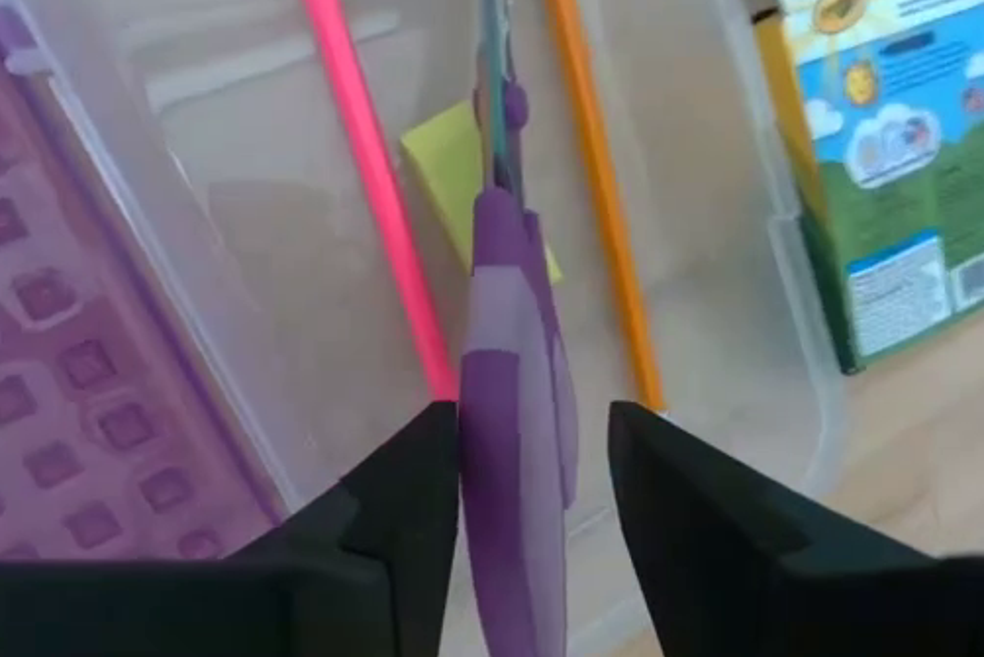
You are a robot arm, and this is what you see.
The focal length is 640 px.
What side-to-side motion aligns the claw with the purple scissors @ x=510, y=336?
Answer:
0.005 m to the left, more or less.
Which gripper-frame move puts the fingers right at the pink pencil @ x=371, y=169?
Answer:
To get to the pink pencil @ x=371, y=169: 0.035 m to the left, 0.038 m up and 0.053 m forward.
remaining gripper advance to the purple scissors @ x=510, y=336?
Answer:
0.006 m forward.
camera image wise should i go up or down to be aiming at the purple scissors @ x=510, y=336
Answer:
Up in the wrist-cam view.
